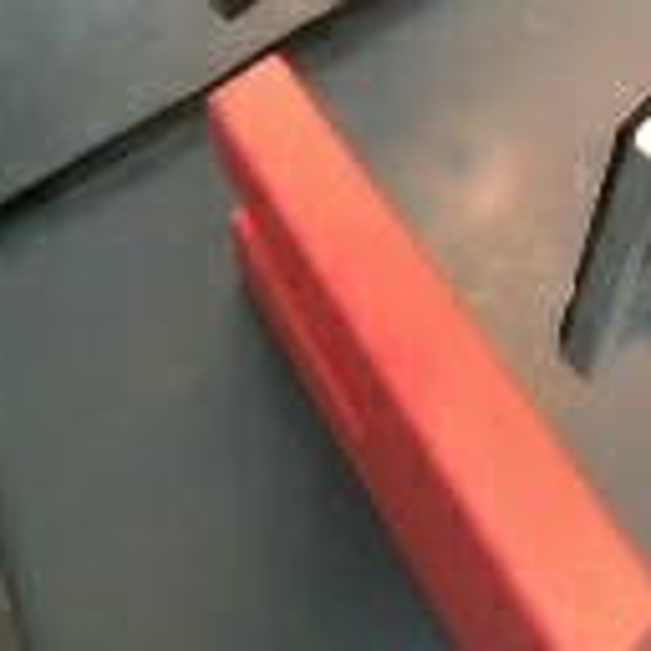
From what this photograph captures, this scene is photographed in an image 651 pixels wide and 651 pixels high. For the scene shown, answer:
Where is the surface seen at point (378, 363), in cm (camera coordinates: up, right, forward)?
(-0.7, 1.3, 18.5)

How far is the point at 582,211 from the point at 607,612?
0.148m

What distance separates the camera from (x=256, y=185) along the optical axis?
215mm

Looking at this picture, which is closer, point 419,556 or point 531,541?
point 531,541

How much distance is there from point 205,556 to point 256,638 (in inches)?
0.95

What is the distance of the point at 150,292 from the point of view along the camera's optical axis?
0.906 ft

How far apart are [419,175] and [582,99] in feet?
0.232

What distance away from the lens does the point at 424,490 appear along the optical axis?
7.38 inches

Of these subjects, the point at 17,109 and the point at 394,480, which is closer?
the point at 394,480

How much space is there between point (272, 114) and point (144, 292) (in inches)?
3.21

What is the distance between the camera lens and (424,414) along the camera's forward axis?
0.178m

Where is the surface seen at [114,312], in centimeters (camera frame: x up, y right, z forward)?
(0.3, -7.1, 27.3)

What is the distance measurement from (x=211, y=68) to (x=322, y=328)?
12.8 cm

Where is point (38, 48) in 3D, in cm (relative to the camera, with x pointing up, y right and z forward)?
(7.4, -10.2, 28.3)

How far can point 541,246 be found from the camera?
0.902ft

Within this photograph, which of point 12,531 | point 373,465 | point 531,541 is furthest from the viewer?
point 12,531

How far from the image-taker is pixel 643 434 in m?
0.243

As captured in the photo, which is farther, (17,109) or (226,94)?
(17,109)

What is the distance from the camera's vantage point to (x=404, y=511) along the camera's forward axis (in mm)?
208

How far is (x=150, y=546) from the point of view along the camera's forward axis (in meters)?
0.237

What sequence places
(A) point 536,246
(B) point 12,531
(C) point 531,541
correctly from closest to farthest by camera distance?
(C) point 531,541
(B) point 12,531
(A) point 536,246

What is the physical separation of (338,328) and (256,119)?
5.3 centimetres

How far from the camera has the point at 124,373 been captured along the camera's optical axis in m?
0.262
